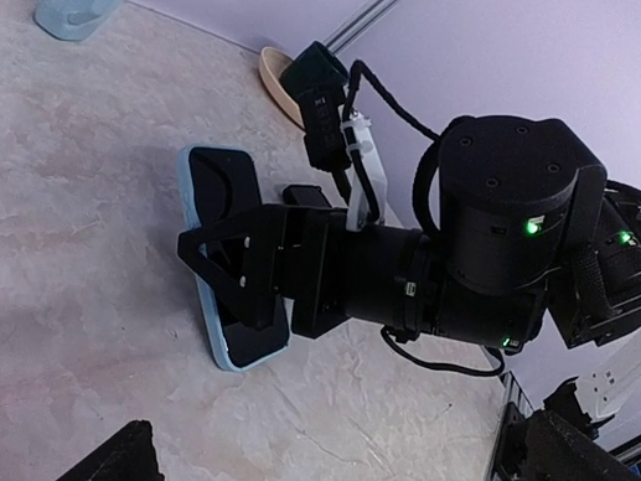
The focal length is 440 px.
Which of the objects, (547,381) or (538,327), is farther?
(547,381)

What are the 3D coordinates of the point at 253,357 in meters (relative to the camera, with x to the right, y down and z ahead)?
(-0.045, 0.078, 0.283)

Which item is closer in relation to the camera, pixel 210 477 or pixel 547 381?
pixel 210 477

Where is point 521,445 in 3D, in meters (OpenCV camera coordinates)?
(0.278, 0.290, 0.524)

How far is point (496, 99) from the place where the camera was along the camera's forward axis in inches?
28.35

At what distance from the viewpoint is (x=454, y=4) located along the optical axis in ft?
2.411

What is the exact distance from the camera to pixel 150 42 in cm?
44.0

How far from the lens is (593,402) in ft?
1.560

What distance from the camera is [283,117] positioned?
615mm

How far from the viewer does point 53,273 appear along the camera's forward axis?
213mm

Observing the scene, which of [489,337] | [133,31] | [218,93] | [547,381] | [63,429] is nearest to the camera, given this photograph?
[63,429]

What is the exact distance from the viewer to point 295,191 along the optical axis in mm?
477

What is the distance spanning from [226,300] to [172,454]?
0.091m

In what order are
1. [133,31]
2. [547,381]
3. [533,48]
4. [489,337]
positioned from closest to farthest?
1. [489,337]
2. [133,31]
3. [533,48]
4. [547,381]

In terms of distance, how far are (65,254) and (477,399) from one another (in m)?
0.546

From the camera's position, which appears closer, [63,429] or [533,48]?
[63,429]

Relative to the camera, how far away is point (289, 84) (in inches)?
26.32

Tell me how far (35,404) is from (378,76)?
2.654ft

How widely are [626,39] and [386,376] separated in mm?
710

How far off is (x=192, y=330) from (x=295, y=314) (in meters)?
0.092

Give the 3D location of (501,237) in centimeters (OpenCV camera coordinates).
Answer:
(6.8, -0.1, 15.6)

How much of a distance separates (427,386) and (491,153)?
1.228 ft

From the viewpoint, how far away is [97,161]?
11.29 inches
